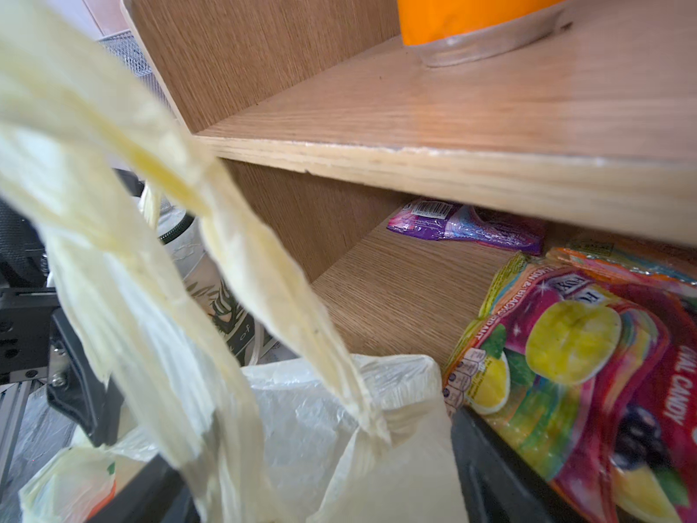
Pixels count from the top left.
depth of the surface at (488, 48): 106 millimetres.
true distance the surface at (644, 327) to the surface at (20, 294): 344 millimetres.
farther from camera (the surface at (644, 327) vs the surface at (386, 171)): The surface at (644, 327).
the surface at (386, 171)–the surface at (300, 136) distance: 42 millimetres.
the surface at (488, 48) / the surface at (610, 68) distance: 47 millimetres.
